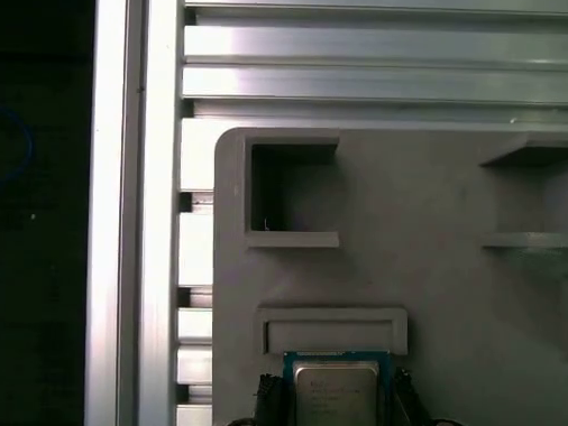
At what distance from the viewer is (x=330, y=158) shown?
0.168 metres

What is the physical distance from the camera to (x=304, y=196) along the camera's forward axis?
180 mm

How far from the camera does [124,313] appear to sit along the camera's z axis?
18.8cm

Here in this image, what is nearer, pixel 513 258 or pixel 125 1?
pixel 513 258

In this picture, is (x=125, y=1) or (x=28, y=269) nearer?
(x=125, y=1)

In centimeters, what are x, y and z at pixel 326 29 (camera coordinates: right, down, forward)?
(1.8, -7.9, 19.1)

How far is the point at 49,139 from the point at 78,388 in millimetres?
580

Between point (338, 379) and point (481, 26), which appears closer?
point (338, 379)

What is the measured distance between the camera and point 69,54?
1068 mm

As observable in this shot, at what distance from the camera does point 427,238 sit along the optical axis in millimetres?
177

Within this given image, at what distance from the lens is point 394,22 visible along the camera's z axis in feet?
0.628

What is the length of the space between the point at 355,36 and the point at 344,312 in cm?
11.6

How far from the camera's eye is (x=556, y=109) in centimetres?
18.5

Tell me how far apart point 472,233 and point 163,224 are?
12.8cm

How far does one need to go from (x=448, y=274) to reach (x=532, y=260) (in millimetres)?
35

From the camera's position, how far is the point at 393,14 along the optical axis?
19.1 centimetres

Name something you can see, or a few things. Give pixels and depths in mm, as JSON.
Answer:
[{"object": "tray", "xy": [436, 280], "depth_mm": 176}, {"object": "cpu", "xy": [335, 405], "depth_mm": 147}]

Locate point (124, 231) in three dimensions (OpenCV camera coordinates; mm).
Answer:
(-67, 8, 190)
